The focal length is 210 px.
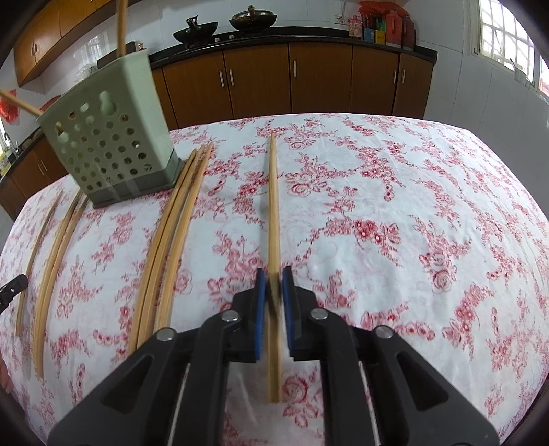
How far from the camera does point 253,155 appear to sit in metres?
0.226

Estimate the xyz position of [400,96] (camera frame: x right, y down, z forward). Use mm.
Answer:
(959, -961, 1158)

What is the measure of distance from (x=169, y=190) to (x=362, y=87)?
1.473 metres

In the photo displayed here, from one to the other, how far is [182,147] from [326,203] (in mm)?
207

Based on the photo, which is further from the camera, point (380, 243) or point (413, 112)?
point (413, 112)

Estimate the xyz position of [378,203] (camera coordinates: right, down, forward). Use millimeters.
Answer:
(93, -18, 170)

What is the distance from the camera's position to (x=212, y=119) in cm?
120.6

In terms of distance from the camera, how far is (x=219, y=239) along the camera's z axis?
0.155 metres

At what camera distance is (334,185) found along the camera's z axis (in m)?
0.188

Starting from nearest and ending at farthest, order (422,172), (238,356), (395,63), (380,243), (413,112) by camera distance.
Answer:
(238,356) < (380,243) < (422,172) < (395,63) < (413,112)

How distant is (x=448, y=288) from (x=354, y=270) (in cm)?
7.9

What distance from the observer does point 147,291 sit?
12.3 centimetres

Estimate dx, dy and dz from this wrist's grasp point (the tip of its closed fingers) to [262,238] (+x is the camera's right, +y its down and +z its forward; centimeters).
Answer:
(-0.9, -2.6, 2.4)

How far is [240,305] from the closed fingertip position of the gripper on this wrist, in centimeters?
4.4

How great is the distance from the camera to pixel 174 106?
108.1 cm

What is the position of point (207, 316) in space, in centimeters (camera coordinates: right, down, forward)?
(-4.1, 5.7, 11.7)

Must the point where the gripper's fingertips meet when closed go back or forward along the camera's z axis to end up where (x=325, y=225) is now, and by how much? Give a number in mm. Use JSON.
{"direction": "forward", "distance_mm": 28}

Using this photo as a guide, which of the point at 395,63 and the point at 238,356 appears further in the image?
the point at 395,63

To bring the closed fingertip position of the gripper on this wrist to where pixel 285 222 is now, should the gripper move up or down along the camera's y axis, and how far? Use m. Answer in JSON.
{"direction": "up", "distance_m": 0.038}

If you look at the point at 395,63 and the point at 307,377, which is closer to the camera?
the point at 307,377

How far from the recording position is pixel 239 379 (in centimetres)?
9.2

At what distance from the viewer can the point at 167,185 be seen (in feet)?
0.652

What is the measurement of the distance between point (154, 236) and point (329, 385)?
0.168 meters

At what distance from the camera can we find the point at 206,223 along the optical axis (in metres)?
0.166

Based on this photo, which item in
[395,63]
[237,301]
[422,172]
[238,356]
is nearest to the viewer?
[238,356]

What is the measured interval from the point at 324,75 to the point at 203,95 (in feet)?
2.506

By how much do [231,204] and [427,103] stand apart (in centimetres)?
192.3
